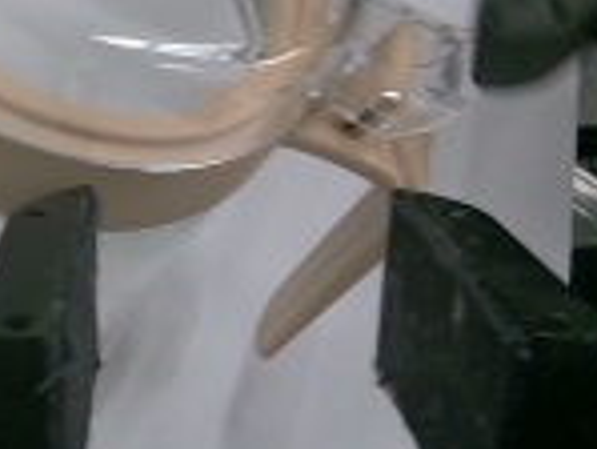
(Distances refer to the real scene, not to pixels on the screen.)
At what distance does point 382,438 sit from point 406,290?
128 millimetres

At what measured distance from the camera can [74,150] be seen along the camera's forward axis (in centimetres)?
10.0

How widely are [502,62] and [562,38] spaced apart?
0.010 m

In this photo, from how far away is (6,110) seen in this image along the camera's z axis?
0.097 m

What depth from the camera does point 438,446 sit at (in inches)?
3.73

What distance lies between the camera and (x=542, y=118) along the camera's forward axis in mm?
330

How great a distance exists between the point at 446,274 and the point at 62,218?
4.1 cm

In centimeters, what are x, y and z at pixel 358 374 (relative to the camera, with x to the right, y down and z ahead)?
(1.5, 3.9, 22.9)

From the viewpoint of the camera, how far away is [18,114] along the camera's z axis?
0.098m

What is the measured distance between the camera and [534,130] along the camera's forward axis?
32.3cm

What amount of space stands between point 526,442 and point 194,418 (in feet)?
0.415

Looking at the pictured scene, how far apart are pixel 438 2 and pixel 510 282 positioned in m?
0.260

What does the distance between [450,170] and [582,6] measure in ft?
0.424

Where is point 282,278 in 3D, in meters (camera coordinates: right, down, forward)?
(-0.005, 0.014, 0.231)

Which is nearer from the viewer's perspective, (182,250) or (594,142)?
(182,250)

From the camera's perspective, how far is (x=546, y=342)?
0.078m

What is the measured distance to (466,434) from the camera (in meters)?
0.088

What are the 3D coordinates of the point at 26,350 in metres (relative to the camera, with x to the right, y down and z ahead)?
(-0.022, 0.010, 0.069)

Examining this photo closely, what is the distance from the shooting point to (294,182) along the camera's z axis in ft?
0.821
